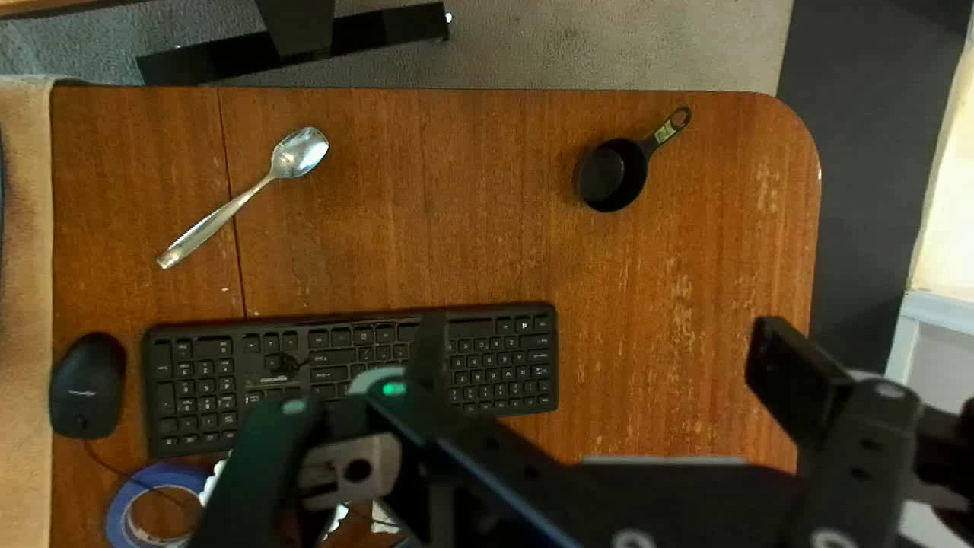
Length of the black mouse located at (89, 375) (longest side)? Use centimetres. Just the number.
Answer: 10.4
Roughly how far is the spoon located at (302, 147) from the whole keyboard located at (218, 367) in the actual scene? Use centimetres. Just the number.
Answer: 24.3
